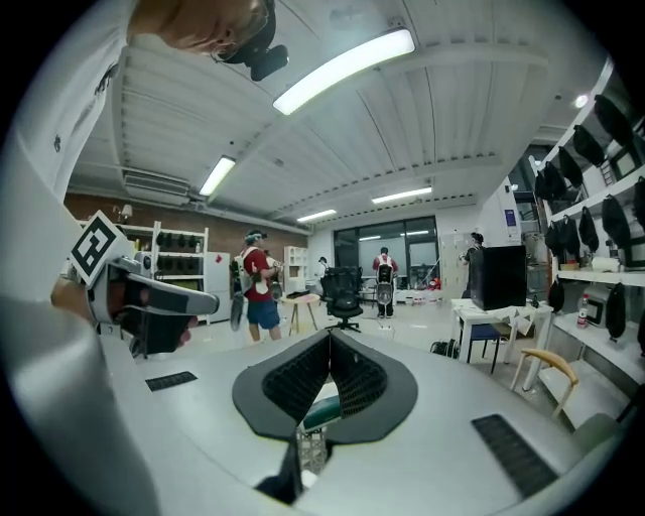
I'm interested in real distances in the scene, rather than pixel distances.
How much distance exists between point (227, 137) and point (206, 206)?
201.1 cm

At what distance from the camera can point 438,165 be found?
6.706ft

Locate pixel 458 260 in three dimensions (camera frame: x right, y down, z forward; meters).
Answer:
(3.004, 0.099, 2.923)

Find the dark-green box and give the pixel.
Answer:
(323, 412)

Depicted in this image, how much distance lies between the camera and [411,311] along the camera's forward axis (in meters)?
3.13

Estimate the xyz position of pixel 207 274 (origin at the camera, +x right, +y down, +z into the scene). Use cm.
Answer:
(-247.7, 37.4, 260.5)

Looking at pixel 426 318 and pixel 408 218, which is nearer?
pixel 426 318

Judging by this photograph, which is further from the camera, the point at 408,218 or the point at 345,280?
the point at 408,218

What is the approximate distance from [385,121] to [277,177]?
2.08 metres

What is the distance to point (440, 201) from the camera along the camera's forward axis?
136.69 inches

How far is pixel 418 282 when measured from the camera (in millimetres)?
3965

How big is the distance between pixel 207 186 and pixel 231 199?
4.526ft

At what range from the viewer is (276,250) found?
4.67 meters

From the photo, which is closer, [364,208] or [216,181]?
[216,181]

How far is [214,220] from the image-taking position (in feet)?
10.70

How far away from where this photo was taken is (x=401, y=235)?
14.230ft

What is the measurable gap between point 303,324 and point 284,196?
287.0 cm

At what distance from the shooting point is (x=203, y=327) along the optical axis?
2.33m
